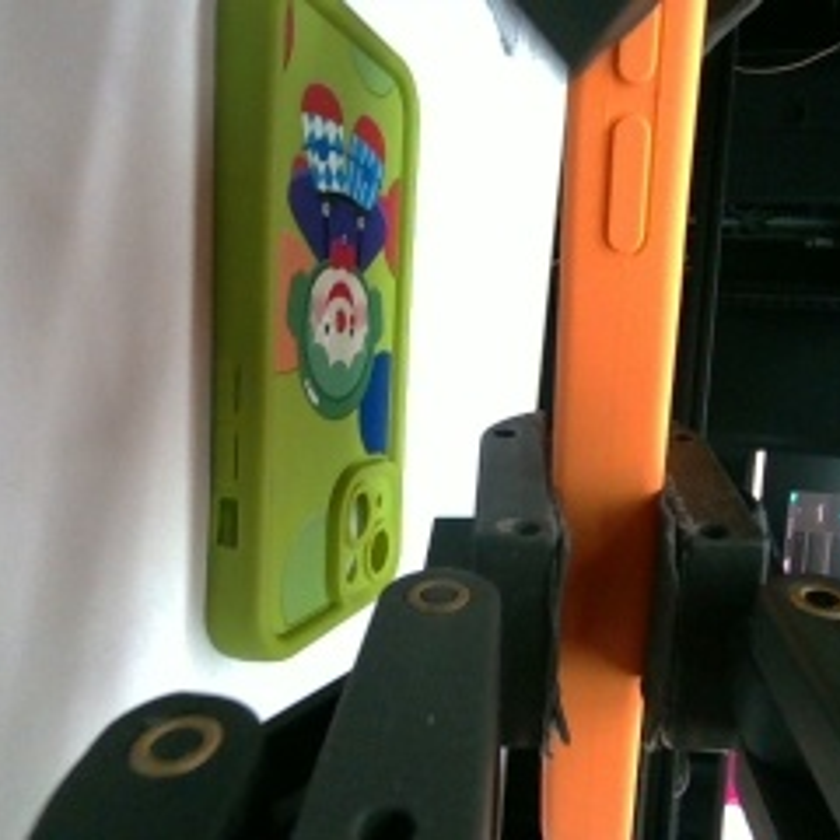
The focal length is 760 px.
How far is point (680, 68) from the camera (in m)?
0.07
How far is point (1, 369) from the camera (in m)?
0.11
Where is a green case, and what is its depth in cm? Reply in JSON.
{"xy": [316, 103], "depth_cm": 16.9}
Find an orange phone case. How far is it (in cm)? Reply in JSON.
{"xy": [631, 96], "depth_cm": 7.4}
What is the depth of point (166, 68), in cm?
13.8
